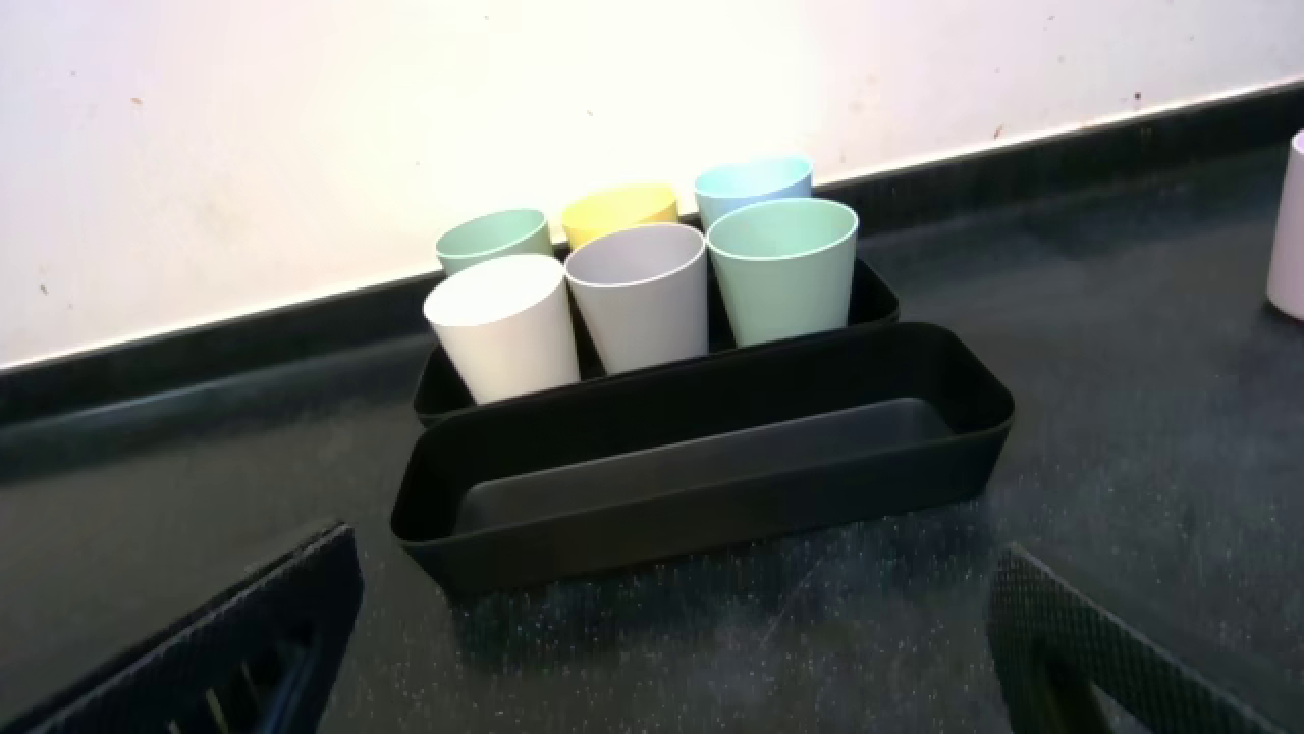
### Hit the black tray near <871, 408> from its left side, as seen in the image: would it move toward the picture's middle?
No

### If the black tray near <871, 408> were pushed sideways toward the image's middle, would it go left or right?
Left

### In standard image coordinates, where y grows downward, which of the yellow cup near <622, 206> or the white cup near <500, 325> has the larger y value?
The white cup

